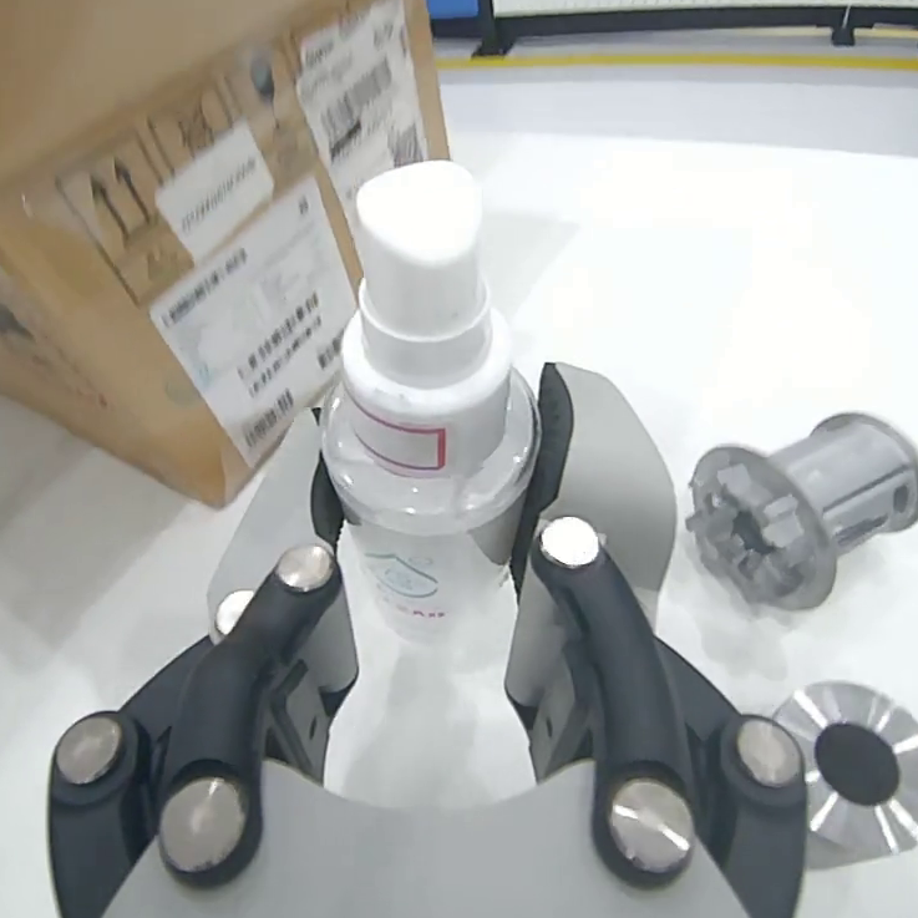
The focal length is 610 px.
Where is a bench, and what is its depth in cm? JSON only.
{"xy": [797, 264], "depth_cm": 33.0}
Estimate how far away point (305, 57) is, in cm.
23.7
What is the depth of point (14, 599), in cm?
27.4
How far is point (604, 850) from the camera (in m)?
0.061
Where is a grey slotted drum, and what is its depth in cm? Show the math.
Pixel: (802, 510)
Endpoints: (793, 443), (830, 589)
Apparent size = √((830 − 793)² + (589 − 443)²) = 151 px
Actual size ≈ 4.6 cm
Depth = focal length × actual size / apparent size = 610 × 4.6 / 151 = 18.6 cm
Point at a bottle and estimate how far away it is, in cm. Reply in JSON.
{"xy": [426, 353], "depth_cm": 7.8}
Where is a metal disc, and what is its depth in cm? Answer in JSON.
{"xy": [860, 770], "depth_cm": 13.6}
